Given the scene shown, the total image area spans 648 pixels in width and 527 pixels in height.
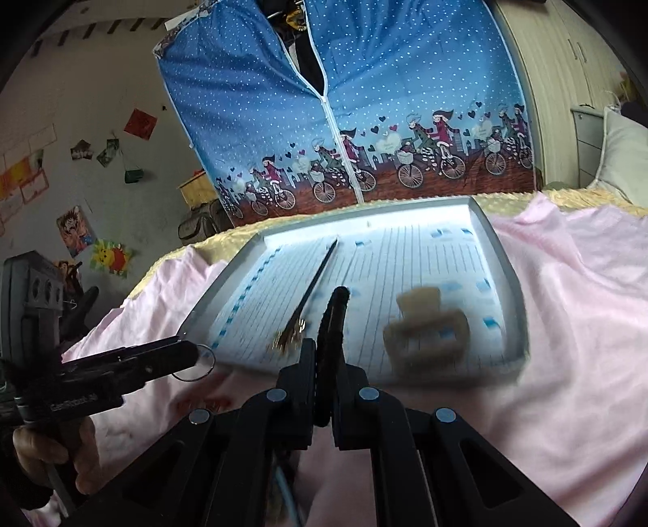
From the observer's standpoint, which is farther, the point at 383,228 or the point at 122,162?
the point at 122,162

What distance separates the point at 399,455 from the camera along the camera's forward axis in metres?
0.051

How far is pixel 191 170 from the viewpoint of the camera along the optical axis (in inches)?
86.36

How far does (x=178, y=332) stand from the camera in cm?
26.8

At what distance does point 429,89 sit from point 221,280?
859 mm

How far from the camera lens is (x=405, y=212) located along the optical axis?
0.318 meters

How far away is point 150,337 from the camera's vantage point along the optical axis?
1.011ft

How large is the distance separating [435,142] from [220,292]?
2.729ft

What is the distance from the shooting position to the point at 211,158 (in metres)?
1.066

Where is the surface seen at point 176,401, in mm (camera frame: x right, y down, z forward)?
(-159, 133, 220)

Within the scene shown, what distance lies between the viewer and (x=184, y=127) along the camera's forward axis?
3.242ft

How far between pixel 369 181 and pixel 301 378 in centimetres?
94.0

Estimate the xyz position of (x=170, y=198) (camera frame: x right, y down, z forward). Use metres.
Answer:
(-1.464, -0.818, 2.020)

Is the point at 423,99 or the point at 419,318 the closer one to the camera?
the point at 419,318

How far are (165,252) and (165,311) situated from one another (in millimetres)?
2052

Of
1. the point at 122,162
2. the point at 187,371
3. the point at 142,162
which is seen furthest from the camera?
the point at 142,162

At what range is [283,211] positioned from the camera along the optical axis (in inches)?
44.42
